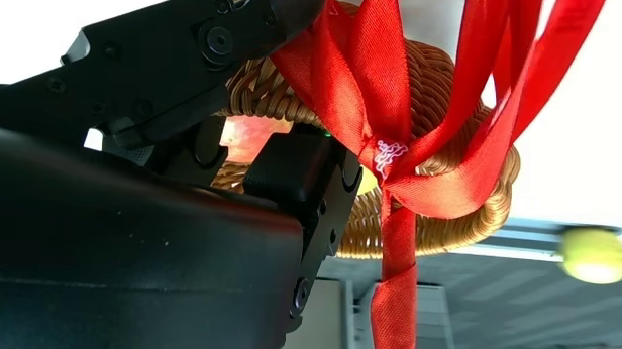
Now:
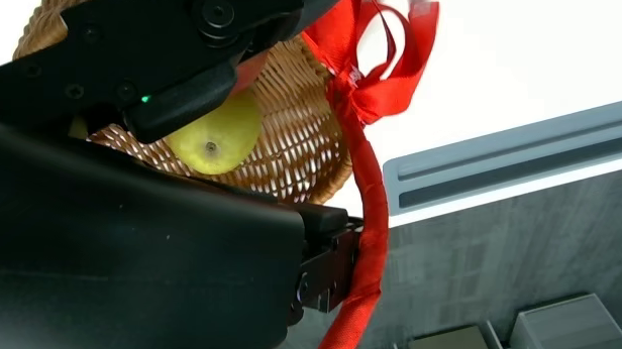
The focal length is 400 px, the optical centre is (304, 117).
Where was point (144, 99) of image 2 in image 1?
on the gripper
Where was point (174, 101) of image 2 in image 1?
on the gripper
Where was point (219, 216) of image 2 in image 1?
on the gripper
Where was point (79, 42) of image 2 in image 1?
on the gripper
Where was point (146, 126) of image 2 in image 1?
on the gripper
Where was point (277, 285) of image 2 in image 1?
on the gripper
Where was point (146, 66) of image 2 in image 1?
on the gripper
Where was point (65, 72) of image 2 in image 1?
on the gripper
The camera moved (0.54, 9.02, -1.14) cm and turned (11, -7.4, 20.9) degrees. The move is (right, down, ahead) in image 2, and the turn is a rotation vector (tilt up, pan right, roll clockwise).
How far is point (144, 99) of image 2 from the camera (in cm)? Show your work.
Match in image 1: it moves with the camera, so can't triangulate
Depth by eye ≈ 7.6 cm
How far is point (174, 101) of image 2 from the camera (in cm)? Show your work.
Match in image 1: it moves with the camera, so can't triangulate
Depth by eye ≈ 8.0 cm
